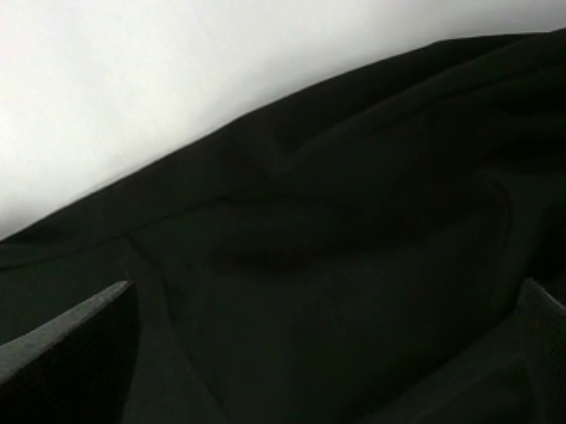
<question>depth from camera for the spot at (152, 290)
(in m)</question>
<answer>The depth is 0.279 metres.</answer>
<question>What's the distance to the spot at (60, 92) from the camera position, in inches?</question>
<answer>Roughly 12.2 inches from the viewpoint.</answer>
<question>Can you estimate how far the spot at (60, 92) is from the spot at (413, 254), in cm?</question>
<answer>It's about 18.3 centimetres.</answer>
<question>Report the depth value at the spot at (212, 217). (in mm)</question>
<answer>264 millimetres from the camera.</answer>
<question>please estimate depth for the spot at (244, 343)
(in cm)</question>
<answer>I'd say 25.8 centimetres.</answer>
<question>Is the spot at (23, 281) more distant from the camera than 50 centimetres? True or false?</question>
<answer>false</answer>
